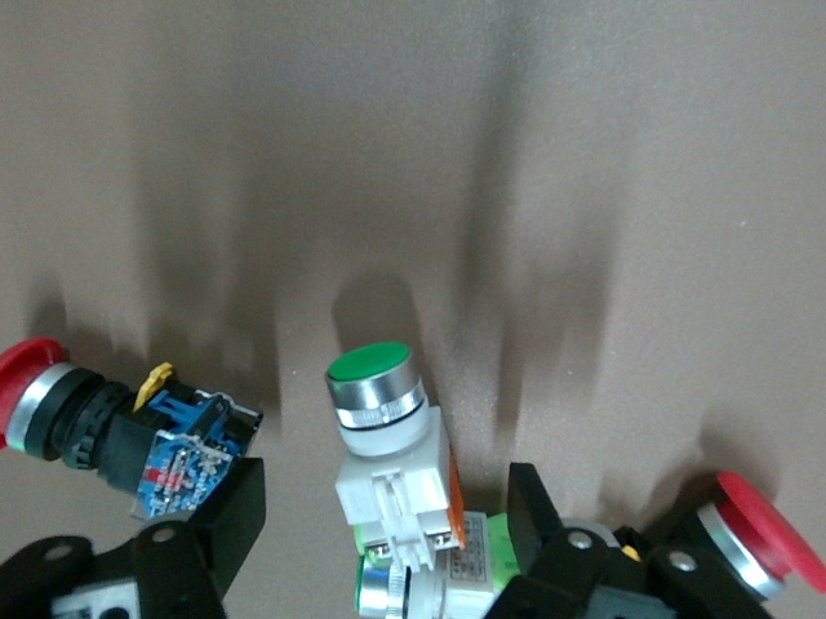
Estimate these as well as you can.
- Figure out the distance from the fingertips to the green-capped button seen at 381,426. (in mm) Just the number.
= 41
